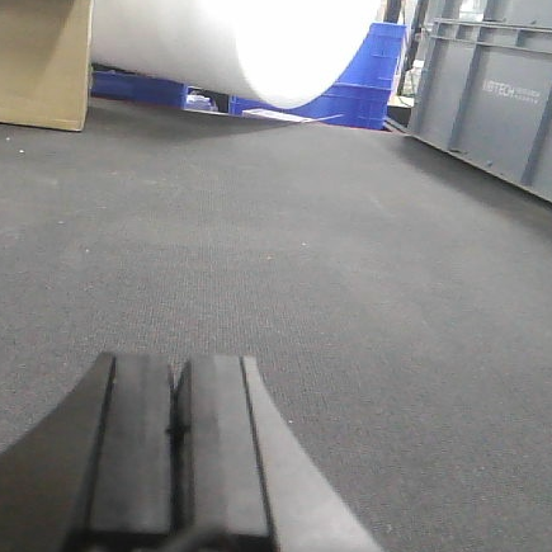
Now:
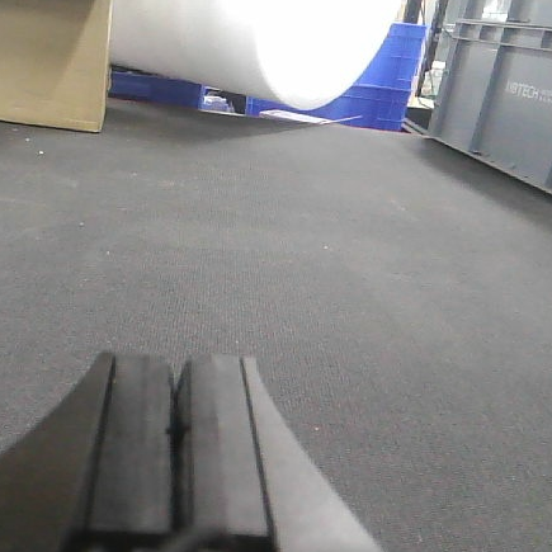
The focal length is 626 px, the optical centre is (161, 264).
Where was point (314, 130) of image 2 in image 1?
[295, 128]
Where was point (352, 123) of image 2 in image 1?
[332, 122]
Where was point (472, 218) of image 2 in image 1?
[449, 215]
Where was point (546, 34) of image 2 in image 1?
[521, 34]
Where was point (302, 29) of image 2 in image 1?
[282, 29]
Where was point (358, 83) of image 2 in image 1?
[339, 82]
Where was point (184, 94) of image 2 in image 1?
[166, 93]
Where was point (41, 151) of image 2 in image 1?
[21, 150]
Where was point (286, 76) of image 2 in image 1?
[266, 75]
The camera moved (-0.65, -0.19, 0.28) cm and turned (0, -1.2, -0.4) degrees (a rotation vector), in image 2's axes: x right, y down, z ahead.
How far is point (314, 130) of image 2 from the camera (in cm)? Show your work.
In image 1: (295, 128)
Lens distortion: small
Without the rotation = (295, 128) rotated by (0, 1.2, 0.4) degrees = (310, 128)
Shift in x = 310 - 314 = -4 px, too small to triangulate
Estimated depth ~ 122.0 cm
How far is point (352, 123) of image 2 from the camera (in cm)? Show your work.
In image 1: (332, 122)
Lens distortion: small
Without the rotation = (332, 122) rotated by (0, 1.2, 0.4) degrees = (347, 122)
Shift in x = 347 - 352 = -5 px, too small to triangulate
Estimated depth ~ 154.5 cm
